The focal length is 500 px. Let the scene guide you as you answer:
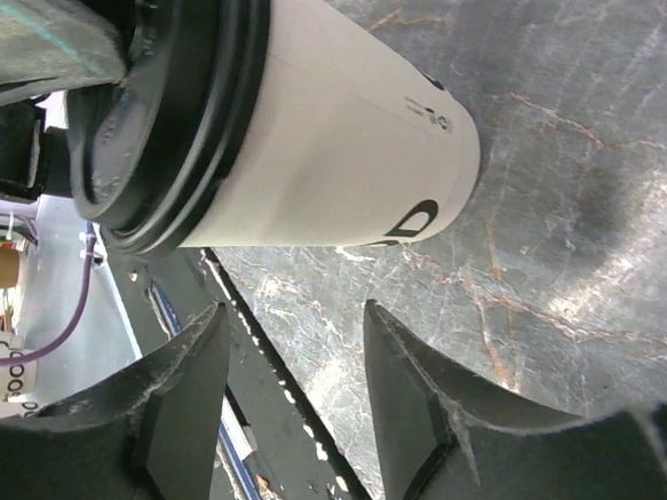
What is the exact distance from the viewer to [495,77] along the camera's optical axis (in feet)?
0.593

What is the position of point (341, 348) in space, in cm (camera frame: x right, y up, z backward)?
(0.3, -4.5, -22.4)

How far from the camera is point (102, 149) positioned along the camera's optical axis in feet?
0.422

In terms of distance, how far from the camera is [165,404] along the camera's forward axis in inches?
3.06

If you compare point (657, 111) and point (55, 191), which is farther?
point (55, 191)

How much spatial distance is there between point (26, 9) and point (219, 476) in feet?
0.828

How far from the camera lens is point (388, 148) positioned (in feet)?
0.457

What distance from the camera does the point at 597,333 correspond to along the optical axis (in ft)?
0.485

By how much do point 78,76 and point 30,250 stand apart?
760mm

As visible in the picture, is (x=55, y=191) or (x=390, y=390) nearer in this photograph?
(x=390, y=390)

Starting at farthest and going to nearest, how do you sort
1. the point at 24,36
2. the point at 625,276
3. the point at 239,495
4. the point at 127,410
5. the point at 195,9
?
1. the point at 239,495
2. the point at 625,276
3. the point at 24,36
4. the point at 195,9
5. the point at 127,410

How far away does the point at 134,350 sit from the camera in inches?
15.73

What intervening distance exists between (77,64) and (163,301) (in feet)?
0.844

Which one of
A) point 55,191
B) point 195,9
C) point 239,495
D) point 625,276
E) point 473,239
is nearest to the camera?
point 195,9

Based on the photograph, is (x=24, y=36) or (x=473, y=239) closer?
(x=24, y=36)

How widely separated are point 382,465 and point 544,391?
67mm

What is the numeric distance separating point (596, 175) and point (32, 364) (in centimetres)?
72.3

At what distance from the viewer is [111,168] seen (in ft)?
0.394

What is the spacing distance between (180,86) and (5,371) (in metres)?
0.686

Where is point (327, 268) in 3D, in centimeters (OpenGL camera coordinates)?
(-0.3, -0.9, -23.7)

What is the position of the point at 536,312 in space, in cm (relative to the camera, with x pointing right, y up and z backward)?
(6.4, -2.0, -16.2)

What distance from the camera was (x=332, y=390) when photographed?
226mm

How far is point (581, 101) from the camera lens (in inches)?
6.23
